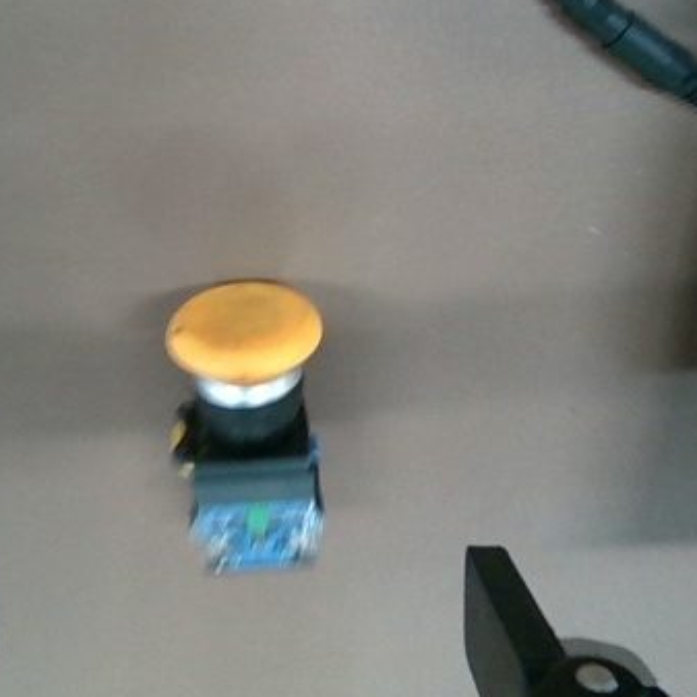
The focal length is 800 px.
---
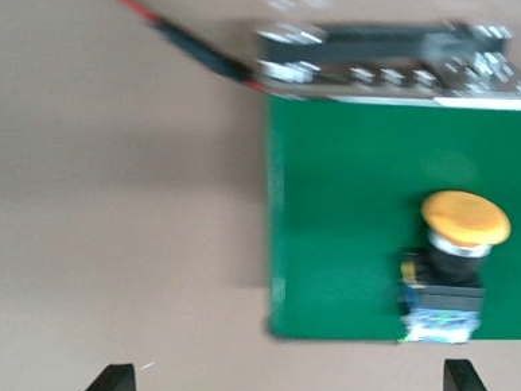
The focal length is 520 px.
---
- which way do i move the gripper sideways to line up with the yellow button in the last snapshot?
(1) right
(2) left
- 1
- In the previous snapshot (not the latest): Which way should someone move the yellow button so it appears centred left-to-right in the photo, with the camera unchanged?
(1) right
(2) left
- 1
